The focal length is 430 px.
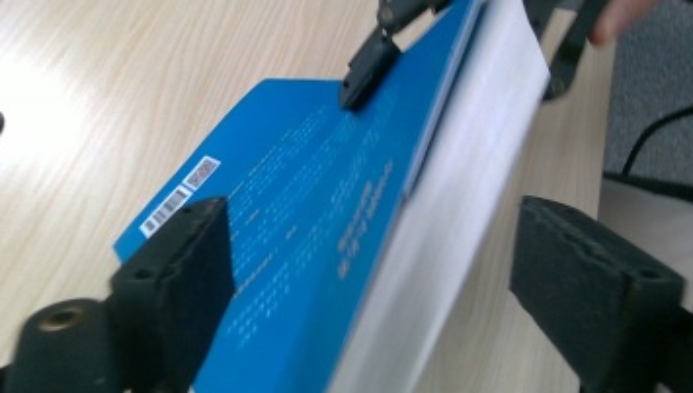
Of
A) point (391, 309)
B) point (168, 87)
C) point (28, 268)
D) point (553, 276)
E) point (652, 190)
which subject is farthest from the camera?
point (652, 190)

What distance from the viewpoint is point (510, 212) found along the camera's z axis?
30.9 cm

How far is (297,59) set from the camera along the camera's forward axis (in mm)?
375

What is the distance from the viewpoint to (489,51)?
148 millimetres

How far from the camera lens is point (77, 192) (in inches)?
13.29

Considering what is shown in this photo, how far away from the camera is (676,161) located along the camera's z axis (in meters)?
1.074

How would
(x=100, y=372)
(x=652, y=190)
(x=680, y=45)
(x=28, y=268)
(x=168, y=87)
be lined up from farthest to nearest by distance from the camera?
(x=680, y=45) > (x=652, y=190) > (x=168, y=87) > (x=28, y=268) > (x=100, y=372)

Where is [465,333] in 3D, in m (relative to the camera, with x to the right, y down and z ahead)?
(0.077, 0.089, 0.279)

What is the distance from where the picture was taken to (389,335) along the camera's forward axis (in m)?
0.138

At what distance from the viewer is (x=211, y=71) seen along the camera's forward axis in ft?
1.235

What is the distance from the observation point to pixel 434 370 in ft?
0.890

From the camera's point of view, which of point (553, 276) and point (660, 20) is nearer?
point (553, 276)

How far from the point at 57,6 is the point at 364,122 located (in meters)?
0.407

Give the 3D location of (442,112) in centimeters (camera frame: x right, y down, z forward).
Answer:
(3.3, -2.9, 14.9)

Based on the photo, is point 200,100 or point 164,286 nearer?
point 164,286

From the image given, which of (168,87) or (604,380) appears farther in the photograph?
(168,87)

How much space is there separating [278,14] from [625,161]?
1.022 metres

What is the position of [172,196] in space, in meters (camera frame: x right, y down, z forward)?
(-0.130, 0.000, 0.311)

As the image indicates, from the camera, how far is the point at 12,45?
407 mm

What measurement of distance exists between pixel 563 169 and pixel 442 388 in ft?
0.592

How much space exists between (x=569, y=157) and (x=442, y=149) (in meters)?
0.223

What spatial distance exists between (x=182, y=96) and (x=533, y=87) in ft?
1.000

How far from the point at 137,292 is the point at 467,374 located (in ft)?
0.822
